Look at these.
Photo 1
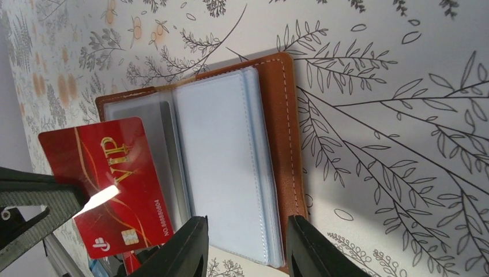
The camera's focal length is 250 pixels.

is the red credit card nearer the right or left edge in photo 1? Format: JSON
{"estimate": "left"}

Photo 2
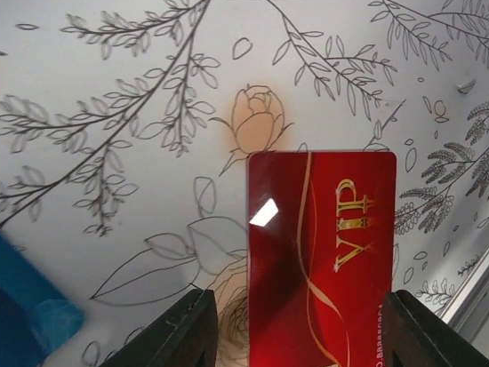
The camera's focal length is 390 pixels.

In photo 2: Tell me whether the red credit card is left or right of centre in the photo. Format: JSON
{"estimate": "right"}

